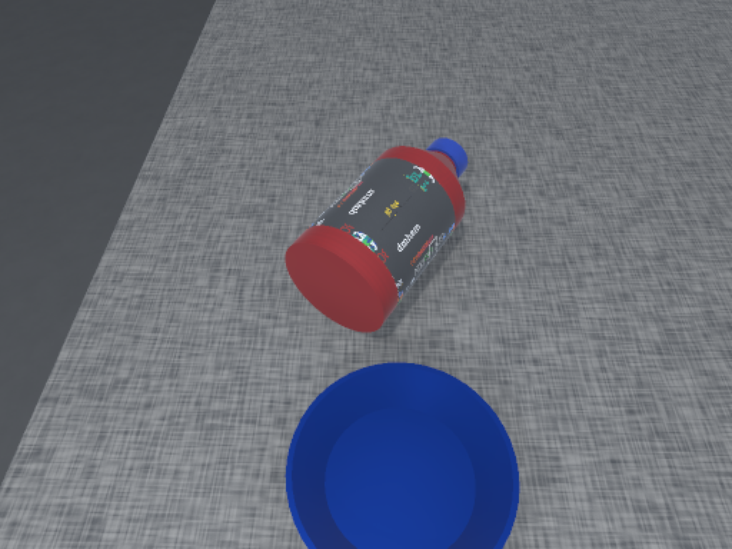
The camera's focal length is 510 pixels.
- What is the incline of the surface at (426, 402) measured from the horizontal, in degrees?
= 55
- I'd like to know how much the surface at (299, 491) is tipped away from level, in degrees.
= 55
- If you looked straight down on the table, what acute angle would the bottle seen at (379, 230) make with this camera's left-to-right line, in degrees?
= 56
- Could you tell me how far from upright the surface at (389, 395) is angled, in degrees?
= 35
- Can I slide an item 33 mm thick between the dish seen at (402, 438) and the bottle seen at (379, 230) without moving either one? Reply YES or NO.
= NO
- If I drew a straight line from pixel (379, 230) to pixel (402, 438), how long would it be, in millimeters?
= 109
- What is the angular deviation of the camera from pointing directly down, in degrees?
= 38
